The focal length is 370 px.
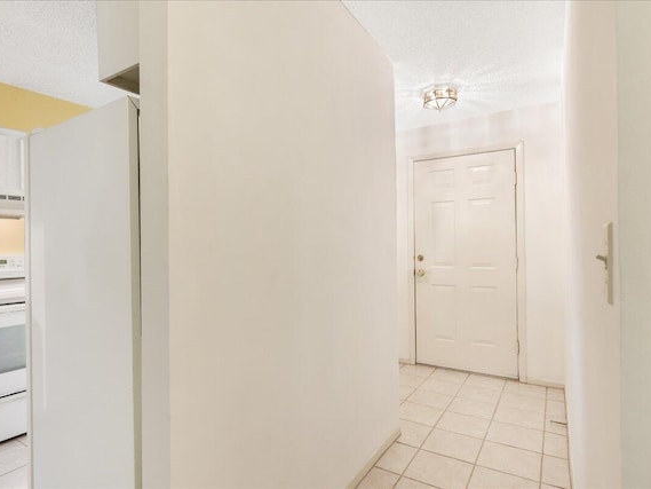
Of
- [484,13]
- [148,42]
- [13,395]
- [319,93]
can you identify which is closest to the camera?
[148,42]

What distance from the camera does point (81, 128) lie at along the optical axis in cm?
117

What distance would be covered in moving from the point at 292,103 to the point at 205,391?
1083 mm

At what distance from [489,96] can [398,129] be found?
39.3 inches

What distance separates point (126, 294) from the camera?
1.06 m

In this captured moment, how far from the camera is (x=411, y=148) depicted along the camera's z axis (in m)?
3.96

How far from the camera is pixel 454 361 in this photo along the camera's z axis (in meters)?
3.75

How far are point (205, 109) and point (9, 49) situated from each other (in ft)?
7.69

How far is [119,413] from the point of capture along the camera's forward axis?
109 centimetres

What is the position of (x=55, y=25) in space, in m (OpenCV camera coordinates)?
(-1.59, -1.29, 2.12)

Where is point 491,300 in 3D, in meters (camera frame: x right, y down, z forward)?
(1.60, 0.54, 3.59)

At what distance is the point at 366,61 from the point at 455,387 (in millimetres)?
2775

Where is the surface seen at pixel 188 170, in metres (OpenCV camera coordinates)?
(-0.38, -0.21, 1.02)

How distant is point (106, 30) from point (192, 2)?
1.17 feet

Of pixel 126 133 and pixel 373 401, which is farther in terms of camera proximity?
pixel 373 401

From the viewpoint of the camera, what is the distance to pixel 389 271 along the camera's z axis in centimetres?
234

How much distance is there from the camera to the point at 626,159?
521 millimetres

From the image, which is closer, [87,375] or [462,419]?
[87,375]

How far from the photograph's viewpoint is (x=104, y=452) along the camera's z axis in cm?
113

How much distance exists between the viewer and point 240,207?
3.93 feet

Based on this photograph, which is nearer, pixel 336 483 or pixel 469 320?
pixel 336 483

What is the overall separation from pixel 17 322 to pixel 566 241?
3.98 meters

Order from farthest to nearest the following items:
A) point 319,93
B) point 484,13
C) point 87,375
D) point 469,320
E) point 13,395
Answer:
point 469,320
point 13,395
point 484,13
point 319,93
point 87,375
